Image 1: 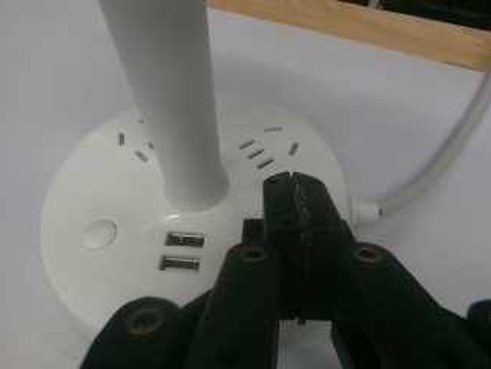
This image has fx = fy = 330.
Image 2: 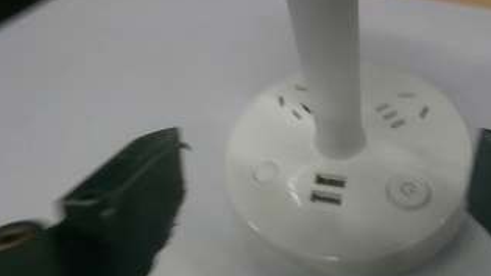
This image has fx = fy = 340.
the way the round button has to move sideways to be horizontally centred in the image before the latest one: right.
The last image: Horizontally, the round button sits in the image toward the right.
